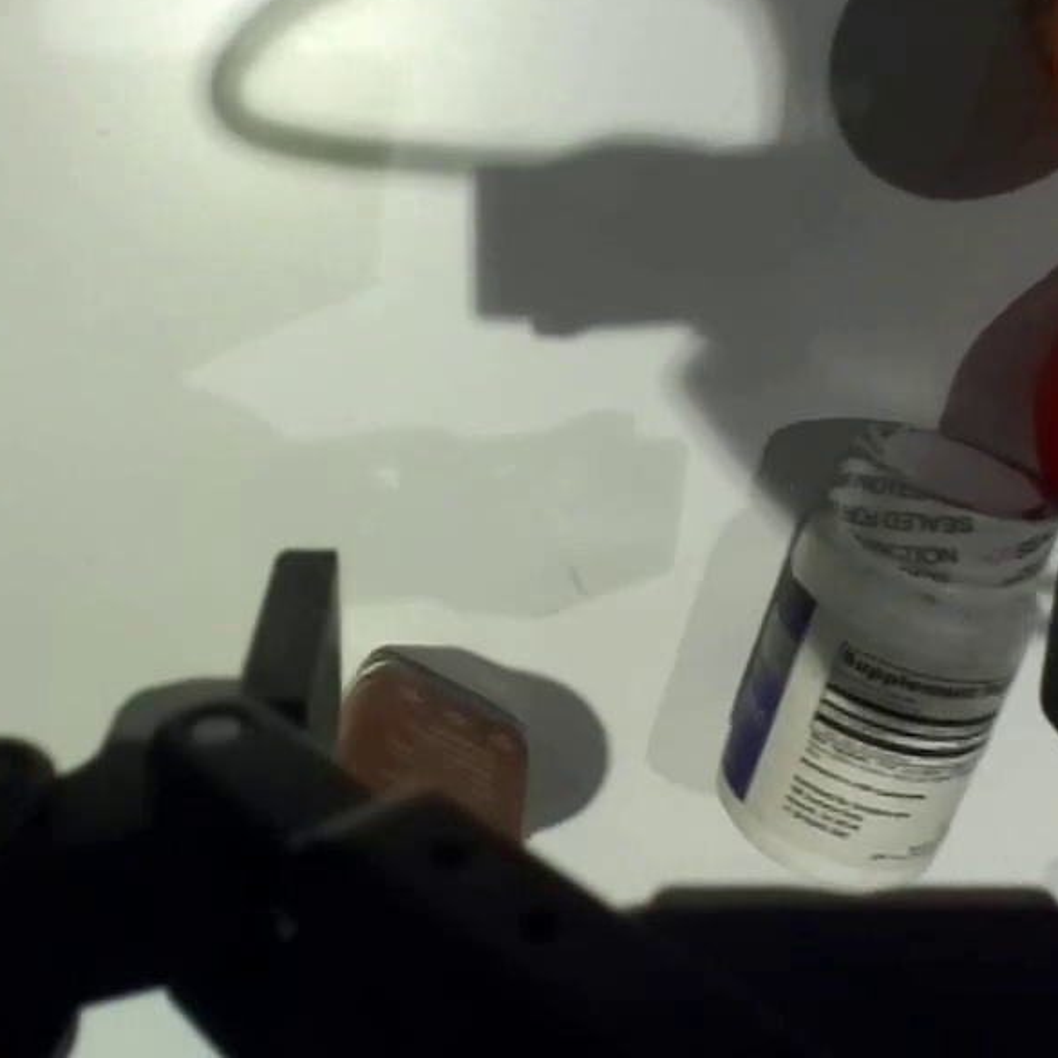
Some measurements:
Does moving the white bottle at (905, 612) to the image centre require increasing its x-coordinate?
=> no
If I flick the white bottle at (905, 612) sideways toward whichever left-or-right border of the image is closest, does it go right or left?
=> right
